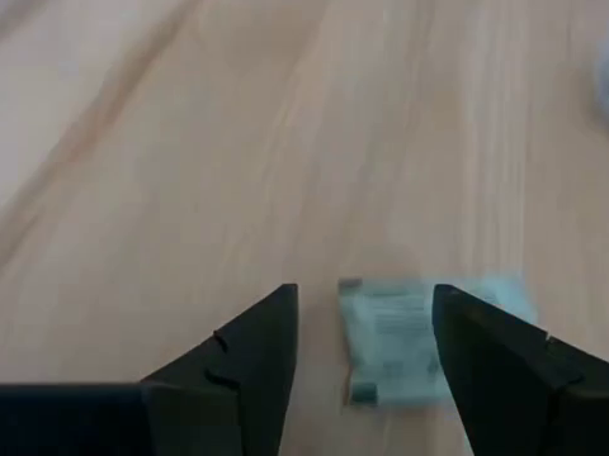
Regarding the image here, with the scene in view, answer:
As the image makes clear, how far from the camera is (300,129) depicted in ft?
0.484

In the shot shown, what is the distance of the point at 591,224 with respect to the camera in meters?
0.145

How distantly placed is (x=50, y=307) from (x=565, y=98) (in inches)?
8.25

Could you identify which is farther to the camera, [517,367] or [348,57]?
[348,57]

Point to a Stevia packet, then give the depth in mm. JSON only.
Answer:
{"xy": [405, 341], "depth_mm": 115}

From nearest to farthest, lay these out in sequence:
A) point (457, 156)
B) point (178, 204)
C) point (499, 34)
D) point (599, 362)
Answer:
point (599, 362) < point (178, 204) < point (457, 156) < point (499, 34)

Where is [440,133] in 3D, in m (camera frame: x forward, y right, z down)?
(0.156, 0.053, -0.036)

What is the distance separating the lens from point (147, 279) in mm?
115

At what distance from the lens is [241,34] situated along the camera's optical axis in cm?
16.8

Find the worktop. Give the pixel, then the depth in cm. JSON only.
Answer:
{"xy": [107, 151], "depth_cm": 13.3}

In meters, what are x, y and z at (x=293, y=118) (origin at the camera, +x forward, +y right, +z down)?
(0.150, -0.004, -0.040)

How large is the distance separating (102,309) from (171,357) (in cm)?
2.3

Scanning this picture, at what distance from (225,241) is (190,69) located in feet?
0.239

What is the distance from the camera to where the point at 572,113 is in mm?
173

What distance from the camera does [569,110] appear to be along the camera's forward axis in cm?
17.3

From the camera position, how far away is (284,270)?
121 mm

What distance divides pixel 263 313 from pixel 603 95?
0.171 metres

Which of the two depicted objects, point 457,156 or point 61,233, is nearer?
point 61,233

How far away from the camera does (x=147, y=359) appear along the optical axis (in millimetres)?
105
